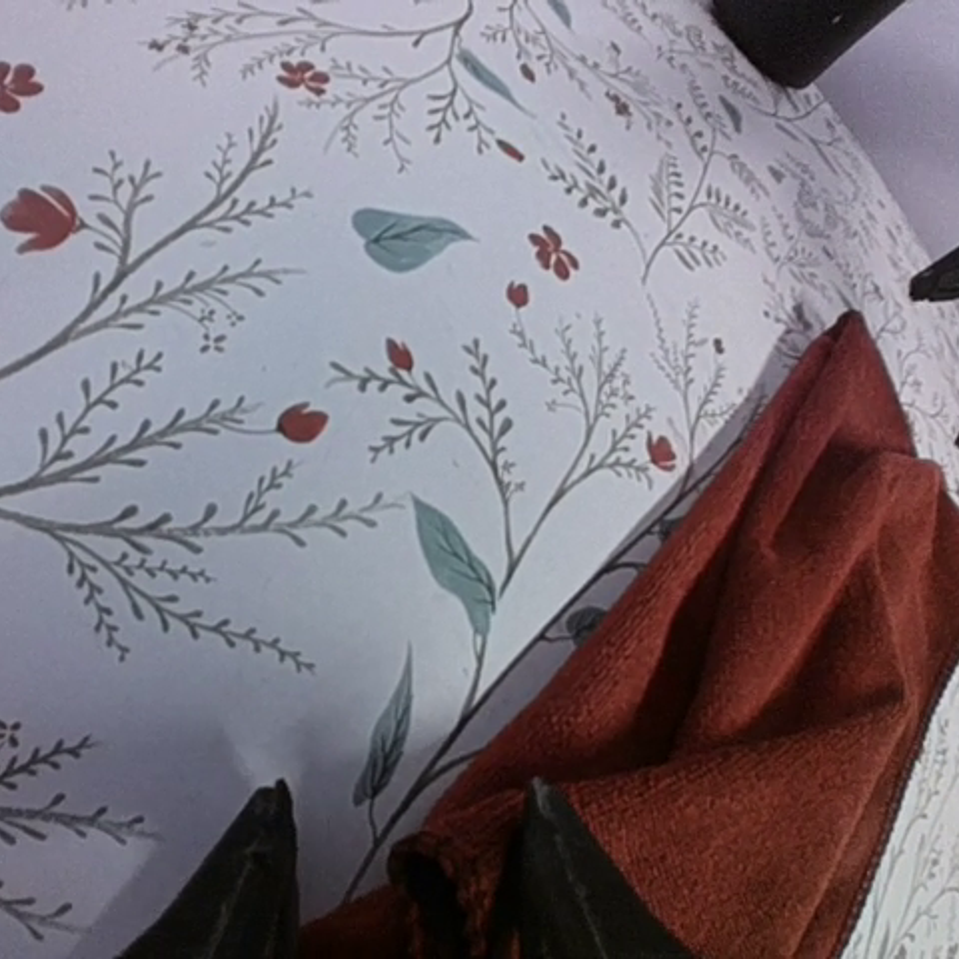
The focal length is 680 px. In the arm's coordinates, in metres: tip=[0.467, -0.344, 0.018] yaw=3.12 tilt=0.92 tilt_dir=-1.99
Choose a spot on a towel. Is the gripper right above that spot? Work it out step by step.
Towel: pixel (734, 730)
Where the gripper would land: (407, 815)
Error right in the image ≈ 0.072 m
Error up in the image ≈ 0.010 m
Image right, in the arm's axes = (cos(yaw), sin(yaw)) = (cos(3.12), sin(3.12)) = (-1.000, 0.022)
Image up, in the arm's axes = (-sin(yaw), cos(yaw)) = (-0.022, -1.000)
Move = error right × image right + error up × image up = 0.072 × (-1.000, 0.022) + 0.010 × (-0.022, -1.000) = (-0.072, -0.008) m
Target = tip + move = (0.467, -0.344) + (-0.072, -0.008) = (0.395, -0.352) m
Length of the move = √((-0.072)² + (-0.008)²) = 0.072 m
Lined up (within 0.02 m)? 0.072 ≥ 0.02, so no
